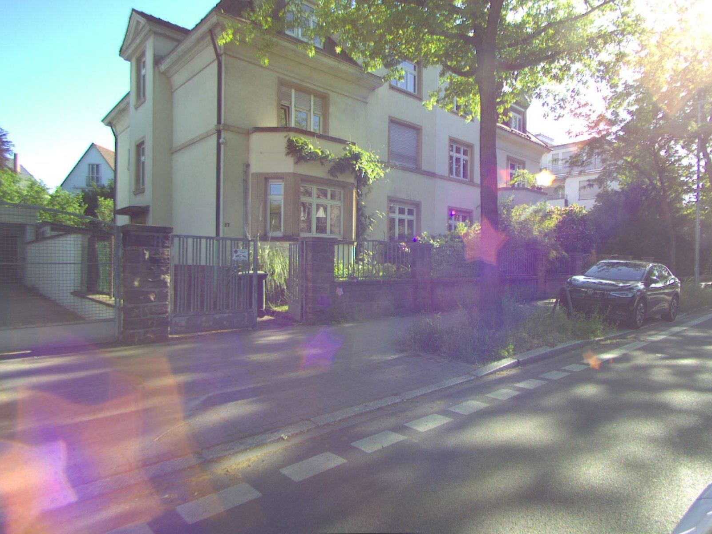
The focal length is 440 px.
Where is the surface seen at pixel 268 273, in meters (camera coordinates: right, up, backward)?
(-2.32, -0.17, -11.83)

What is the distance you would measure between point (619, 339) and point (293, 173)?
31.1ft

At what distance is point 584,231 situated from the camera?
22886 mm

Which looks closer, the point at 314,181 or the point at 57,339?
the point at 57,339

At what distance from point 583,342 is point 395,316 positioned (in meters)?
4.03

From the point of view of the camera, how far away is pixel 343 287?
9.80 metres

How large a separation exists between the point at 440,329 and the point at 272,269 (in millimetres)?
6227

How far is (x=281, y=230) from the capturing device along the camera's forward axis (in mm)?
13569

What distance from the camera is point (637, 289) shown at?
33.9 feet

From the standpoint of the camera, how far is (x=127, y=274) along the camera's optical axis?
707 cm

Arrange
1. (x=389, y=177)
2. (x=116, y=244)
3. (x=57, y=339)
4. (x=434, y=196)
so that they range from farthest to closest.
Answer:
(x=434, y=196)
(x=389, y=177)
(x=116, y=244)
(x=57, y=339)

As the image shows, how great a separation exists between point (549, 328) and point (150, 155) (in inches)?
567

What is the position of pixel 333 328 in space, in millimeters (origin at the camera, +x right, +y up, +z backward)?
(-429, -1163, -8749)

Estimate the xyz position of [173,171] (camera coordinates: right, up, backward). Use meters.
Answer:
(-6.61, 3.34, -16.28)

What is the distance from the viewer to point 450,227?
20.6m

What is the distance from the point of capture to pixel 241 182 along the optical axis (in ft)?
44.5

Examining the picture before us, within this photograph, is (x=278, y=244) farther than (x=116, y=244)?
Yes

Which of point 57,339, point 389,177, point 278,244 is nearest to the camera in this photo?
point 57,339

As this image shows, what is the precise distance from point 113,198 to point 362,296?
17652 mm

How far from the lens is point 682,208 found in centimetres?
3180

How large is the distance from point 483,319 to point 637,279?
519cm

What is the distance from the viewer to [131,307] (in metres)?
6.98

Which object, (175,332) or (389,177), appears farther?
(389,177)
